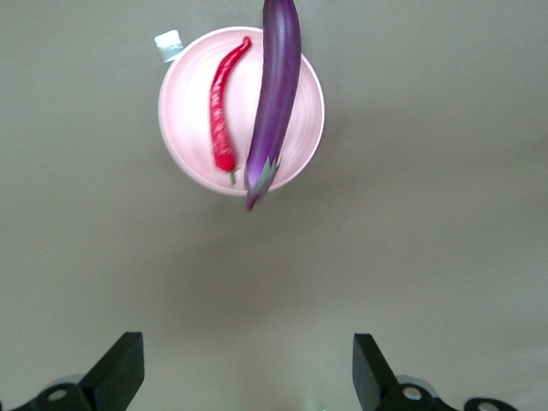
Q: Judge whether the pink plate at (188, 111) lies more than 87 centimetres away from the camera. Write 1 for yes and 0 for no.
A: 0
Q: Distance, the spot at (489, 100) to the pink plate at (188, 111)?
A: roughly 39.1 centimetres
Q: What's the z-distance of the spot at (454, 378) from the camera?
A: roughly 63.1 centimetres
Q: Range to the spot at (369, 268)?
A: roughly 54.1 centimetres
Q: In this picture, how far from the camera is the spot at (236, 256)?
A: roughly 52.2 centimetres
